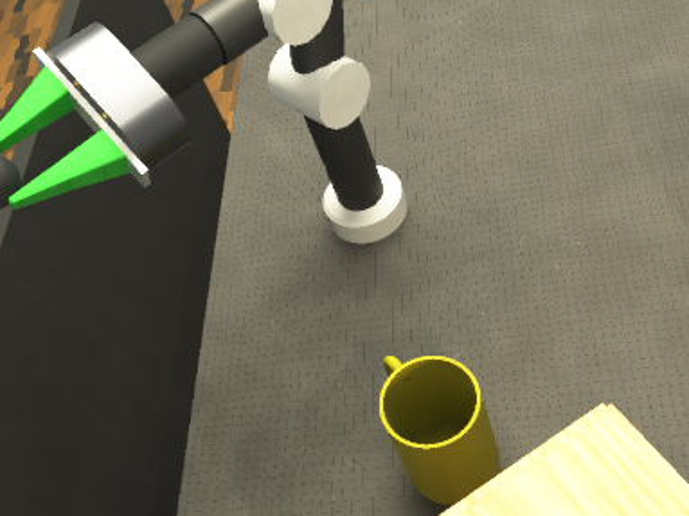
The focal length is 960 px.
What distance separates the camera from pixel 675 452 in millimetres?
788

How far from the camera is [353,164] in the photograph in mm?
924

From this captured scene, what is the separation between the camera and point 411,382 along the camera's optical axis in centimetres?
79.1

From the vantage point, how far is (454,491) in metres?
0.788

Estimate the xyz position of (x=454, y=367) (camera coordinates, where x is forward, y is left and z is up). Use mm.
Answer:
(770, -86, -86)

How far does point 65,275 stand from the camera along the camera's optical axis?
0.925 metres

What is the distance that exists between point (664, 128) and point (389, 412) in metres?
0.437

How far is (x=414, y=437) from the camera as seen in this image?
844 millimetres

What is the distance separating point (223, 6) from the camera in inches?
28.41

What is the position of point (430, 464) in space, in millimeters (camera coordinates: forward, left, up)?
(750, -65, -158)

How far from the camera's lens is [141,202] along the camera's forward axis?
111.8cm

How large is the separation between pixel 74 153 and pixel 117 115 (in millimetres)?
42

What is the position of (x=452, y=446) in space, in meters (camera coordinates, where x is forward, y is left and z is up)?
(0.730, -0.079, -0.140)

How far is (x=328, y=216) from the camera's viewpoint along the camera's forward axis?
38.89 inches
